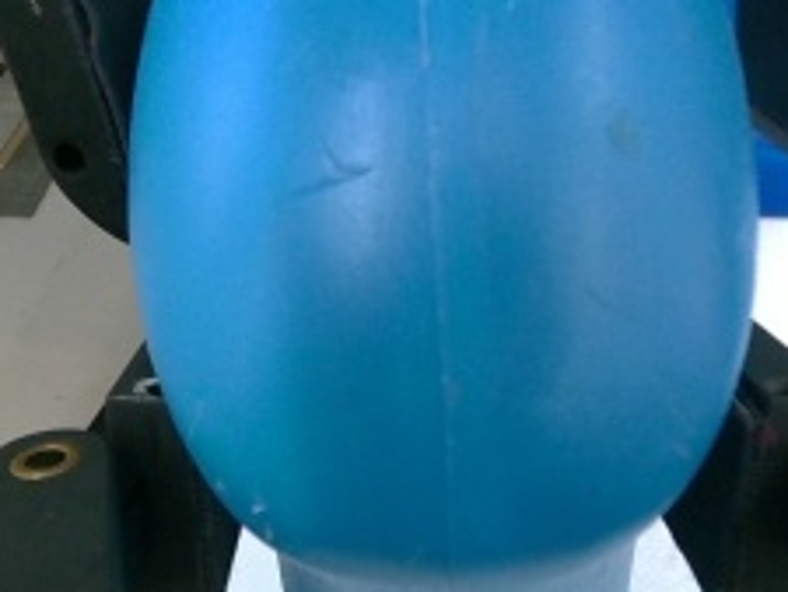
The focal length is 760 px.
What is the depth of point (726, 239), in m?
0.06
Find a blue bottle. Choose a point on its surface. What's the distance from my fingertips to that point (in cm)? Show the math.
Where the fingertips would meet: at (433, 323), depth: about 11.2 cm
Blue bottle: at (443, 194), depth: about 5.3 cm
Ahead = object depth - fingertip depth = 5.3 - 11.2 = -5.9 cm
Right of the fingertips: about -0.4 cm
Down from the fingertips: about -1.2 cm
Straight-line distance = sqrt(ahead^2 + right^2 + down^2) = sqrt((-5.9)^2 + (-0.4)^2 + (-1.2)^2) = 6.0 cm
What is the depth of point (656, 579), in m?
0.27
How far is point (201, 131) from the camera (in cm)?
5.6
